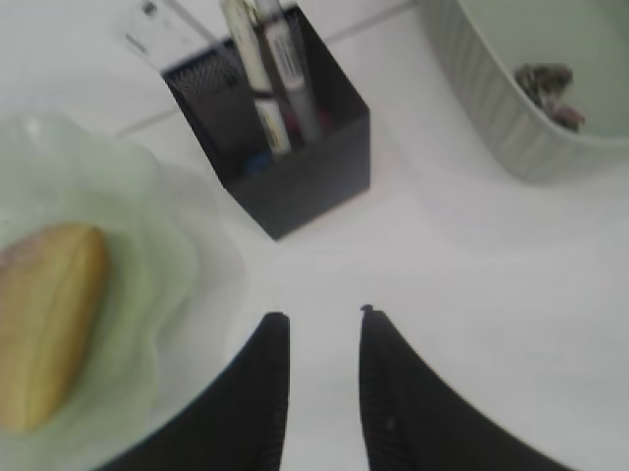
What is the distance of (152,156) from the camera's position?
0.909ft

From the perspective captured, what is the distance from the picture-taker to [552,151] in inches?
8.76

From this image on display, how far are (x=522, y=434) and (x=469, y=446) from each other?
0.232 m

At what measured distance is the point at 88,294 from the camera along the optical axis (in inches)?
10.79

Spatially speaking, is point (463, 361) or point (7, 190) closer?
point (463, 361)

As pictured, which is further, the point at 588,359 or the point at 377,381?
the point at 588,359

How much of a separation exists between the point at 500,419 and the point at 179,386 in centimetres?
18.3

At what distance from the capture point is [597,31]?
1.048 ft

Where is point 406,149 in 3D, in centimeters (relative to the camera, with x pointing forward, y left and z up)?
(31.1, -5.9, 4.5)

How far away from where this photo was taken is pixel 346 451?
10.59 inches

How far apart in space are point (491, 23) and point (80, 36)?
0.296 m

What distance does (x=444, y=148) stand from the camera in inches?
12.13

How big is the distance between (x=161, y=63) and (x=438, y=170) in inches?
6.89

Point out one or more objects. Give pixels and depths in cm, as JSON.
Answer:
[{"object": "ruler", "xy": [162, 33], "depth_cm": 20.8}]

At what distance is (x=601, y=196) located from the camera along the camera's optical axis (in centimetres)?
28.9

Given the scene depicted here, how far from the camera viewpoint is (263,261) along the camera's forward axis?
0.302 meters

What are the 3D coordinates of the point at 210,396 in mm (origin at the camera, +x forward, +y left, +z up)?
(81, 17, -30)

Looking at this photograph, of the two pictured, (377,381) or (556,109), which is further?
(556,109)
